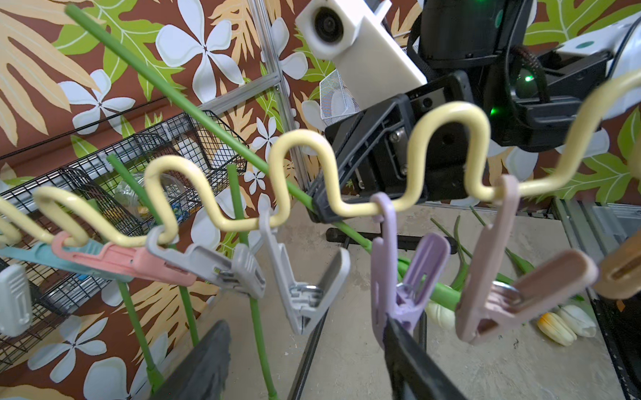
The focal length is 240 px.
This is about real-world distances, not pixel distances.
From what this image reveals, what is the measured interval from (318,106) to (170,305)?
0.646m

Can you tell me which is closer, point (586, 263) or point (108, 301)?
point (586, 263)

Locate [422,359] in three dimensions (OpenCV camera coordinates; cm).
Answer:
(3.0, 4.4, 7.4)

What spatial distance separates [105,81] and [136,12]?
0.137 m

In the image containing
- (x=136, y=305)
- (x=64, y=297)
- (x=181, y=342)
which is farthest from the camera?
(x=181, y=342)

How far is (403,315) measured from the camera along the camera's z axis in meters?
0.100

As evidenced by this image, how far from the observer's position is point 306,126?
2.746 feet

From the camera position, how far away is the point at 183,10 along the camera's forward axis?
496mm

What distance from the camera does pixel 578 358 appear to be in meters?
0.389

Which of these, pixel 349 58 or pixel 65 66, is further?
pixel 65 66

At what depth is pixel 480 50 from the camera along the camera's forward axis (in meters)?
0.185

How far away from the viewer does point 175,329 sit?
551 millimetres

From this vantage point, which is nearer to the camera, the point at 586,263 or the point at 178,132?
the point at 586,263

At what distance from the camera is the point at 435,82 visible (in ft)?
0.505

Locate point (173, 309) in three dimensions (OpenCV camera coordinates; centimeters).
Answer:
(-33.5, 23.2, 54.4)

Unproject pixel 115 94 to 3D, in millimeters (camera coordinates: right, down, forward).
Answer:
(-357, -172, 405)

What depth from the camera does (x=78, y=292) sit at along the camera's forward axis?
11.31 inches

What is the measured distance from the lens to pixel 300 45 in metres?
0.691

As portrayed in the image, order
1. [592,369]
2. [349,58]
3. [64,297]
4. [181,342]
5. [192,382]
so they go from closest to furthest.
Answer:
[192,382]
[349,58]
[64,297]
[592,369]
[181,342]

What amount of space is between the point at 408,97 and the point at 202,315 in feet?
2.075

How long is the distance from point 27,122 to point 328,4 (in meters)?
0.453

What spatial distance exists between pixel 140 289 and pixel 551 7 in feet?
3.023

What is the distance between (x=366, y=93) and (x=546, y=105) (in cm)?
13.4
